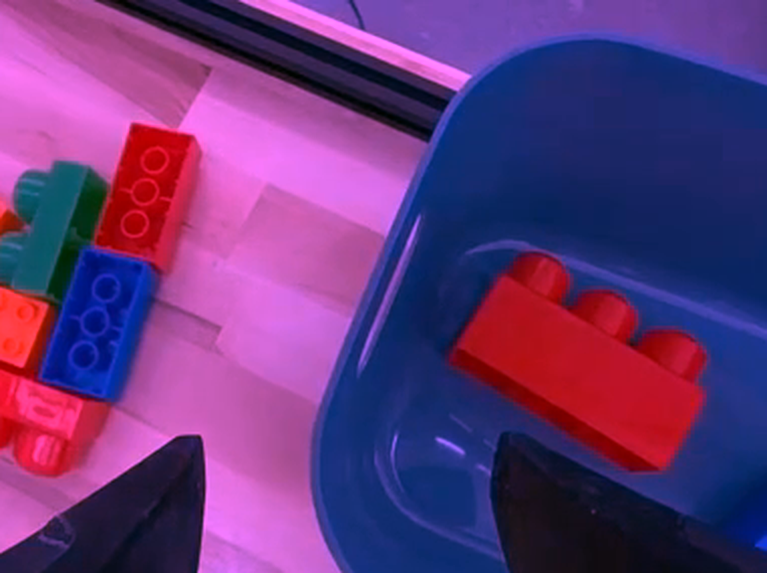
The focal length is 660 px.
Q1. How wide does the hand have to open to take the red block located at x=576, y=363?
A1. 2.3 in

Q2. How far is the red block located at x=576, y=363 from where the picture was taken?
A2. 10.4 in

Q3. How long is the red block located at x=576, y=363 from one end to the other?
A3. 3.8 in

